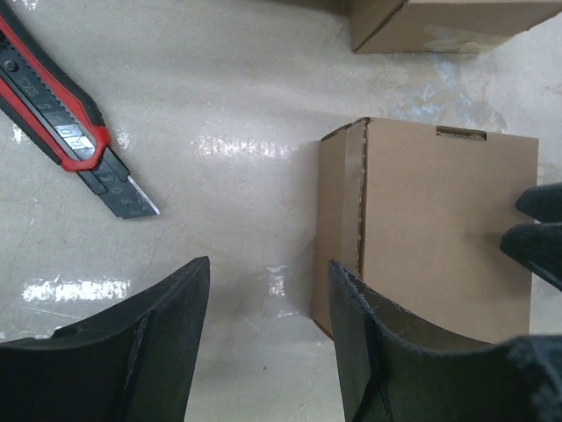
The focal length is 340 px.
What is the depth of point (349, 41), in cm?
21.3
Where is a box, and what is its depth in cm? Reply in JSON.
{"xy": [385, 25], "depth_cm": 17.8}
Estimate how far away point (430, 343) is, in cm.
6.8
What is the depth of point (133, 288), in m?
0.182
